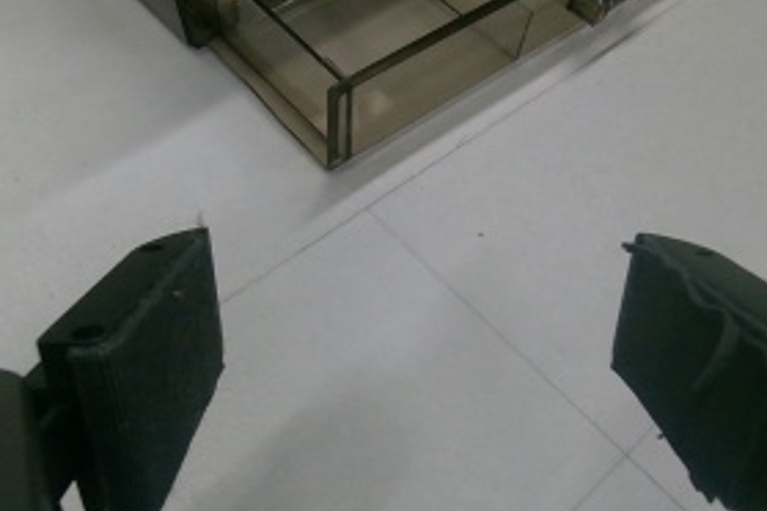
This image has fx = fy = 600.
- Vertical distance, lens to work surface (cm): 13.2
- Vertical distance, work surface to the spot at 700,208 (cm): 0.0
